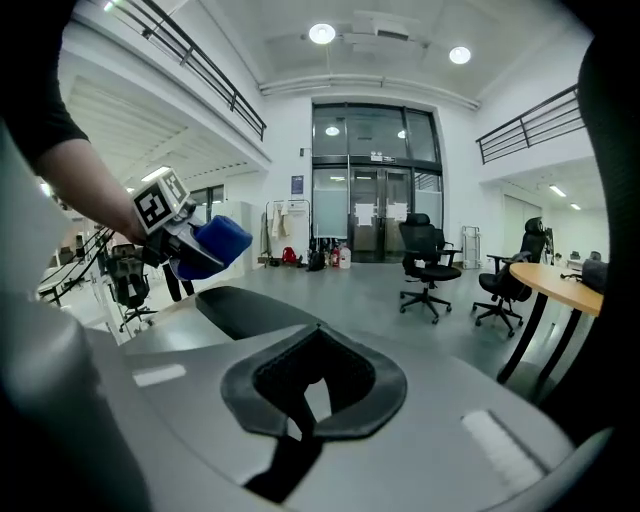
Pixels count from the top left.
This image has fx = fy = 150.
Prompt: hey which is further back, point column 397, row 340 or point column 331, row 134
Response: point column 331, row 134

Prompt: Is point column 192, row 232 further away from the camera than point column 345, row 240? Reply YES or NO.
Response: NO

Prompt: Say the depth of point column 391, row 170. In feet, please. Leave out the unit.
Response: 10.6

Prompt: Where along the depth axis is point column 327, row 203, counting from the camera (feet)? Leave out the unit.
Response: 11.6

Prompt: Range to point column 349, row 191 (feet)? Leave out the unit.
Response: 11.2

